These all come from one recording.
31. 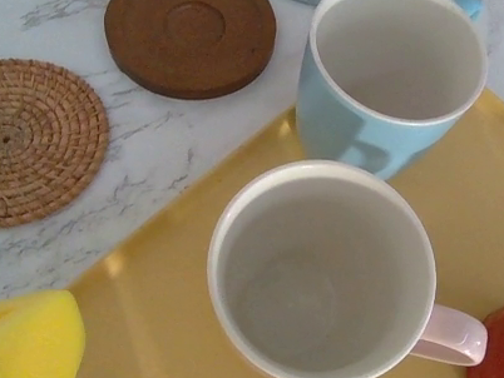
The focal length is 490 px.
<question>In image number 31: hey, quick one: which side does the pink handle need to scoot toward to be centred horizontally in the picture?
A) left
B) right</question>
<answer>A) left</answer>
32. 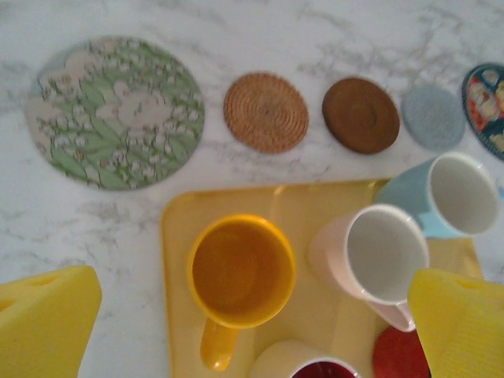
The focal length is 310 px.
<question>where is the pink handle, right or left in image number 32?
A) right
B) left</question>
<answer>A) right</answer>
